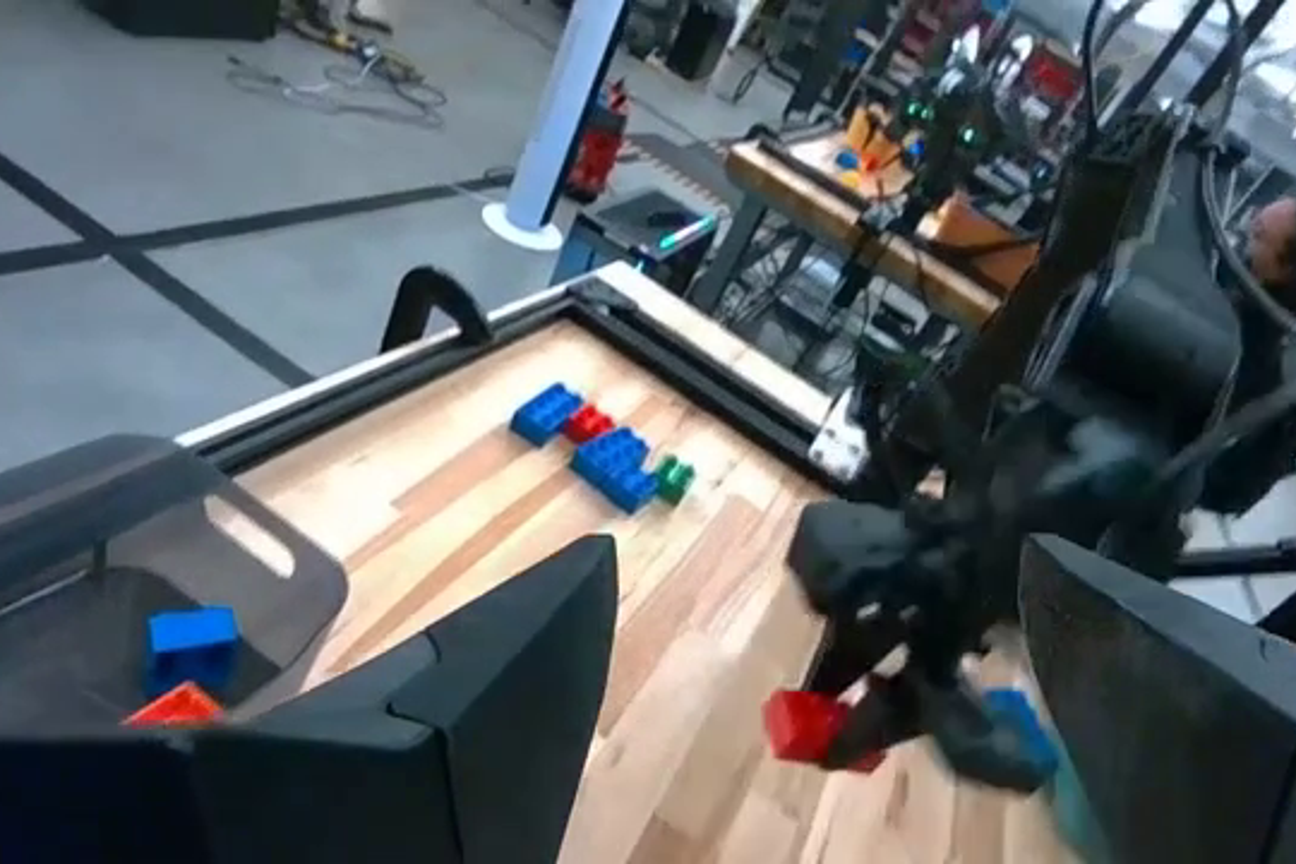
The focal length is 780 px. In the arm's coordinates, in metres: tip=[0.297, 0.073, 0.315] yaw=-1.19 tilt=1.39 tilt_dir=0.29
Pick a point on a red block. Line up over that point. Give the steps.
Red block: at (802, 716)
Going straight down, the gripper lands: below the image
Offset right in the image: about 0.121 m
Offset up in the image: about 0.178 m
Image right, in the arm's axes = (cos(yaw), sin(yaw)) = (cos(-1.19), sin(-1.19)) = (0.372, -0.928)
Image up, in the arm's axes = (-sin(yaw), cos(yaw)) = (0.928, 0.372)
Move = offset right * image right + offset up * image up = 0.121 * (0.372, -0.928) + 0.178 * (0.928, 0.372) = (0.210, -0.046) m
Goal = tip + move = (0.297, 0.073) + (0.210, -0.046) = (0.507, 0.027) m
Distance to move = sqrt(0.210^2 + (-0.046)^2) = 0.215 m
Lined up before the move (within 0.02 m)? 0.215 >= 0.02, so no
